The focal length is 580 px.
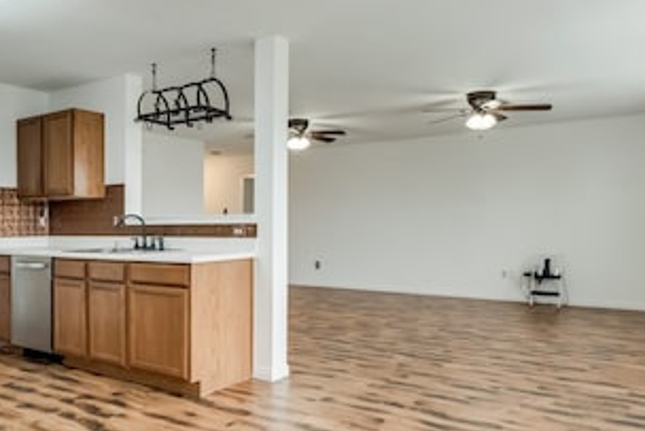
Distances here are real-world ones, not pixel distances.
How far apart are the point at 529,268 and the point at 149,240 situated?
5565 millimetres

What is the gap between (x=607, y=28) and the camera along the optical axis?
4.14 meters

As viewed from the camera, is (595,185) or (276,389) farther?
(595,185)

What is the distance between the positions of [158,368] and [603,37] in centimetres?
393

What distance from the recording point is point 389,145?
30.9ft

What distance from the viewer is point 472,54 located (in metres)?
4.74

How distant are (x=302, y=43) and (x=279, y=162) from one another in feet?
3.11

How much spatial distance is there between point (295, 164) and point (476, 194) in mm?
3275

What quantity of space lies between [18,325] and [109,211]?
123 centimetres

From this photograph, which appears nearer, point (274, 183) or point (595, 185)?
point (274, 183)

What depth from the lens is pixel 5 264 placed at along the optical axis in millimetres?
4878

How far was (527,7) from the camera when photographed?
372 centimetres

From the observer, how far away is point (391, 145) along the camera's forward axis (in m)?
9.39

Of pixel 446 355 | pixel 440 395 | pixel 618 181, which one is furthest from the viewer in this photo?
pixel 618 181

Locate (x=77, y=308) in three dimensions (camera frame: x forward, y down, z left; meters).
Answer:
(4.28, 0.71, 1.86)

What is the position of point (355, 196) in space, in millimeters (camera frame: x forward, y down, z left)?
(9709, -308, -529)

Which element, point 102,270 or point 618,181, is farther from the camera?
point 618,181

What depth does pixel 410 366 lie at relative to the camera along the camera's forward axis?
4519 millimetres

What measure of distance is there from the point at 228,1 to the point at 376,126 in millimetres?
4782

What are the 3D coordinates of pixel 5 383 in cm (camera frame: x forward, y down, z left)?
(393, 117, 222)

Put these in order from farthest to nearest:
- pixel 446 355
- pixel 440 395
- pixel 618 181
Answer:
pixel 618 181
pixel 446 355
pixel 440 395

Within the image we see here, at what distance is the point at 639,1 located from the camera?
3629 millimetres

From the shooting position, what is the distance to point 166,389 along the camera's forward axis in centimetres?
382
